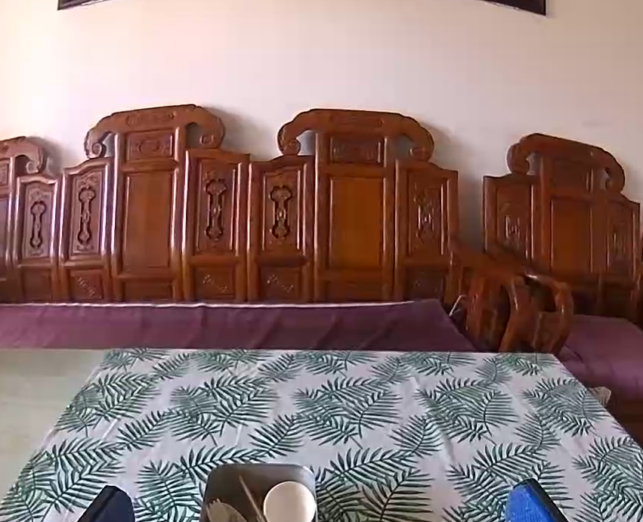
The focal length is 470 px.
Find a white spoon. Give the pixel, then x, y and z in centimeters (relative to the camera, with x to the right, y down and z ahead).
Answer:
(288,508), at (-3.6, 25.7, 43.5)

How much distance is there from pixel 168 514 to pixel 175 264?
114.2 centimetres

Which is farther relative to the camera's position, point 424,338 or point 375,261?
point 375,261

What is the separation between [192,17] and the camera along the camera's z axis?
1.453m

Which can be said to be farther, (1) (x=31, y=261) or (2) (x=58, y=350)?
(1) (x=31, y=261)

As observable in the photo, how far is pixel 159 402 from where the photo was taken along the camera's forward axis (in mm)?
701

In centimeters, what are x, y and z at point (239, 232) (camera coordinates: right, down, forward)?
(-27.0, -9.9, 152.5)

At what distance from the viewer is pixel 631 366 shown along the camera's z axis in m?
1.071

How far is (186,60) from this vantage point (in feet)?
4.885

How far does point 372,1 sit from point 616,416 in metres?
1.501

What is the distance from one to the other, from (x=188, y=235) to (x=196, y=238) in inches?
1.14

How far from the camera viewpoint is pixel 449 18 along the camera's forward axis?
1.464m

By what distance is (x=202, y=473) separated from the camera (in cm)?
53.7

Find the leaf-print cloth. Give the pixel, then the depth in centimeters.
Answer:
(397, 448), 60.4 centimeters

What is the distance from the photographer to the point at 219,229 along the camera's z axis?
5.003ft

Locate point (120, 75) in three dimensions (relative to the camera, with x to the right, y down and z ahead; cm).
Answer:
(-71.0, -70.4, 148.7)

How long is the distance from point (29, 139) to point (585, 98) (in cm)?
210.1

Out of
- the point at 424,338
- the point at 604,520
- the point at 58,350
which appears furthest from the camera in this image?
the point at 424,338

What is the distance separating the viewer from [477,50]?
148.9cm
